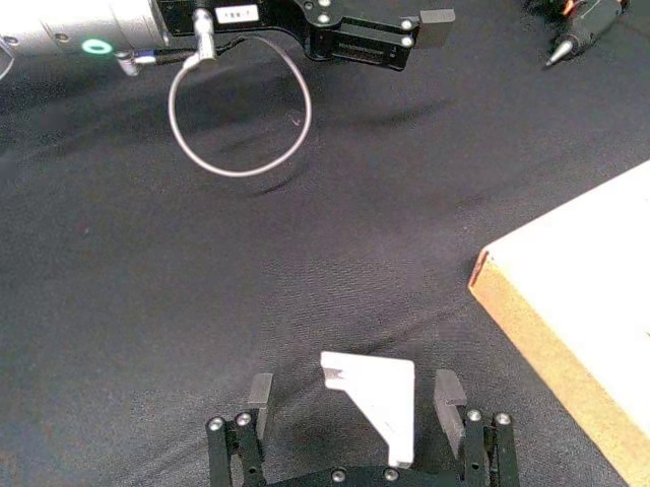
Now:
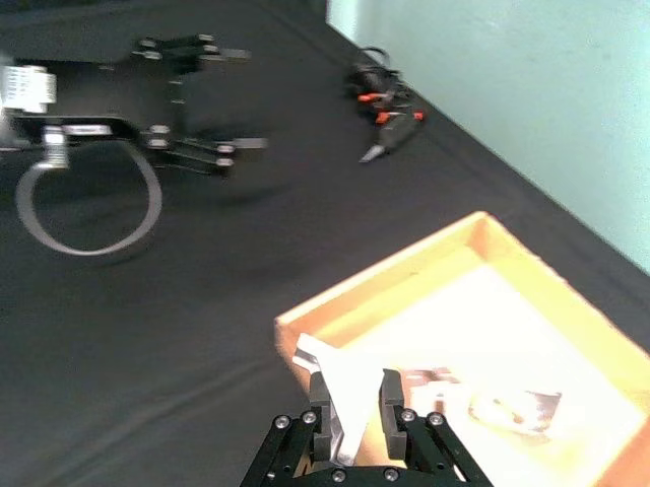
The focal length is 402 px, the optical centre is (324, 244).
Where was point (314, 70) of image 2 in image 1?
out of view
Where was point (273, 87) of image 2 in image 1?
out of view
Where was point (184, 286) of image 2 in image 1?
[341, 216]
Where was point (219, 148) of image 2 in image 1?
[402, 24]
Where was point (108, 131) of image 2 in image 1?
[256, 16]
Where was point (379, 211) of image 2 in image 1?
[576, 124]
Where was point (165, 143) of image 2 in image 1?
[333, 20]
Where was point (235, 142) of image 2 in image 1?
[420, 16]
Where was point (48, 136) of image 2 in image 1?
[198, 23]
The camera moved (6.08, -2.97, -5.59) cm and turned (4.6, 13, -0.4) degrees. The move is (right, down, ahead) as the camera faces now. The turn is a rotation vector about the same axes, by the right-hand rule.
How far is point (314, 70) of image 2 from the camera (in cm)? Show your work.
Match in image 1: out of view, so can't triangulate
Depth by eye ≈ 52.5 cm
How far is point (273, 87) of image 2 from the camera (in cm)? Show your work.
Match in image 1: out of view, so can't triangulate
Depth by eye ≈ 48.9 cm
